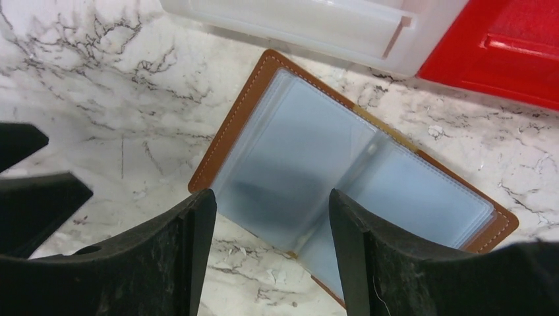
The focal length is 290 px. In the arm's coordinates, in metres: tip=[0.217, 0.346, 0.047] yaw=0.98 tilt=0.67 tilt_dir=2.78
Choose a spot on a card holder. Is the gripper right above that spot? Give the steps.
Card holder: at (299, 145)
Spot straight below the gripper: (280, 182)
Offset right in the picture ≈ 0.012 m
Offset up in the picture ≈ 0.022 m
Picture right, in the arm's axes = (cos(yaw), sin(yaw)) = (cos(0.98), sin(0.98)) = (0.557, 0.830)
Picture up, in the arm's axes = (-sin(yaw), cos(yaw)) = (-0.830, 0.557)
Move = offset right × picture right + offset up × picture up = 0.012 × (0.557, 0.830) + 0.022 × (-0.830, 0.557) = (-0.012, 0.022) m
New position = tip + move = (0.217, 0.346) + (-0.012, 0.022) = (0.205, 0.368) m
Distance to move = √((-0.012)² + 0.022²) = 0.025 m
Lined up (within 0.02 m)? 0.025 ≥ 0.02, so no
